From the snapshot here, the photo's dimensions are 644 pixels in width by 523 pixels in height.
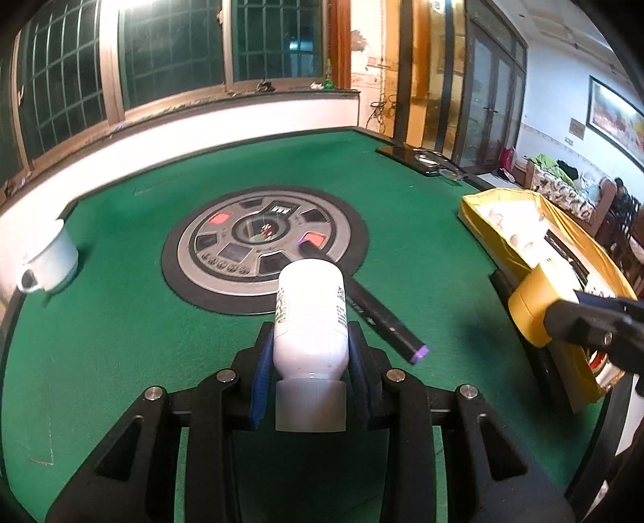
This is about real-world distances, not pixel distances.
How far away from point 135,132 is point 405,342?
52.09 inches

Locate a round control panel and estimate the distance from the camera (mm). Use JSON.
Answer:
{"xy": [263, 240], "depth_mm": 251}

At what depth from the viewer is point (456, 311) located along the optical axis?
0.593ft

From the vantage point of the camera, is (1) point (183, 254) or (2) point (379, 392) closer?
(2) point (379, 392)

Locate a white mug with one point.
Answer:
[52, 262]

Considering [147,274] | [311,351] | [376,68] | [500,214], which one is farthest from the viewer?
[376,68]

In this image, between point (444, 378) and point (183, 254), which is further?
point (183, 254)

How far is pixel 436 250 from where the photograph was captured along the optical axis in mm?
242

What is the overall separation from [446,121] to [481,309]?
168.1 centimetres

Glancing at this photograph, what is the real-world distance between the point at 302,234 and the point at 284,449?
20.1 cm

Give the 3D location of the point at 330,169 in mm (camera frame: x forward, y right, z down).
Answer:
(407, 36, -164)

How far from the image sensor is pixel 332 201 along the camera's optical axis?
31.4 centimetres

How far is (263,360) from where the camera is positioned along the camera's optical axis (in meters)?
0.09

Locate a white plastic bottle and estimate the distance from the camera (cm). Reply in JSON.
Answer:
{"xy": [310, 314], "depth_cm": 10.1}

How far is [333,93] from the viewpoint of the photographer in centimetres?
121.5

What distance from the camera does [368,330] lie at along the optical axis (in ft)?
0.56

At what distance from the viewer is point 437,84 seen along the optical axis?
1083 millimetres

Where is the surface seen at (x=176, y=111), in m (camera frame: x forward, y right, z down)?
(0.899, -0.639, -0.734)

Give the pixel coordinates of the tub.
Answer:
(531, 302)

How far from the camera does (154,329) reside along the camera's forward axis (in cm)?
17.2

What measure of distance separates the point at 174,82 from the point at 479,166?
350.0 centimetres
